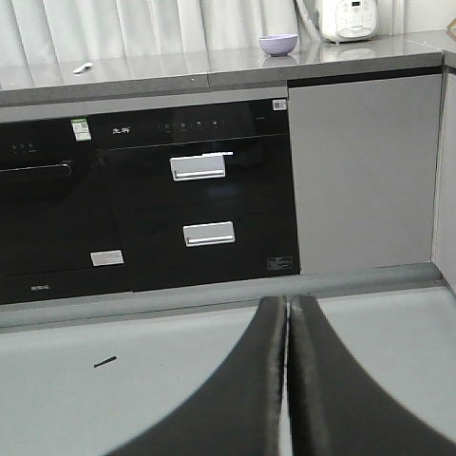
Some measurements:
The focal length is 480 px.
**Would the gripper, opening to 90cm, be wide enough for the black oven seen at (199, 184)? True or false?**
True.

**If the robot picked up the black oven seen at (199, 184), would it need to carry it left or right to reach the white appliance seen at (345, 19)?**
Right.

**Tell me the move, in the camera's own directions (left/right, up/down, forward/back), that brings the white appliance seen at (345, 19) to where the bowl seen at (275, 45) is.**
Left: 24.4cm, then down: 15.7cm, then back: 18.5cm.

